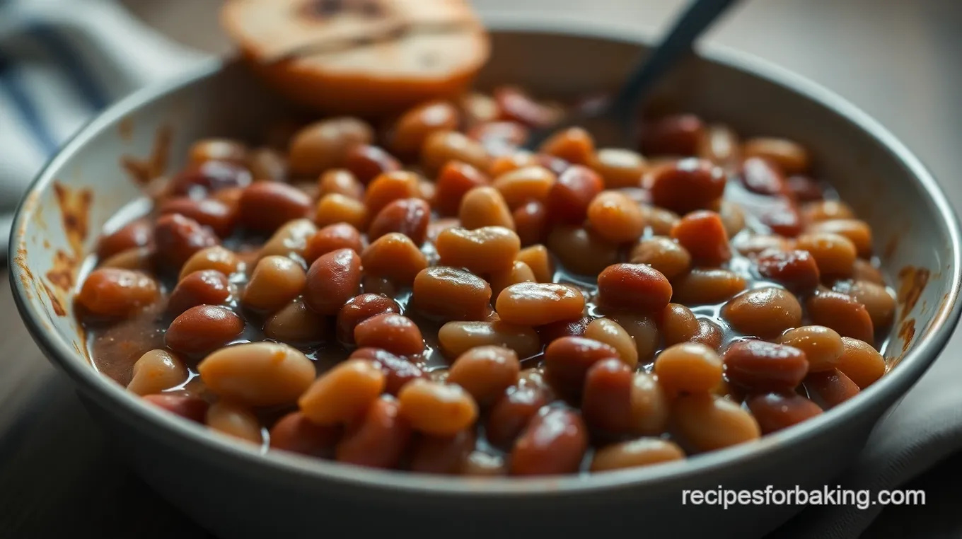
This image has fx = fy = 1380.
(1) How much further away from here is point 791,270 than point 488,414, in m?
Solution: 0.035
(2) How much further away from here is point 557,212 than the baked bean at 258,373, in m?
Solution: 0.044
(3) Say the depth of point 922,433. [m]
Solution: 0.247
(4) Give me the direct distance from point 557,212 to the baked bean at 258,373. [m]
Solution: 0.073
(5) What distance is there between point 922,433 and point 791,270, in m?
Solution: 0.038
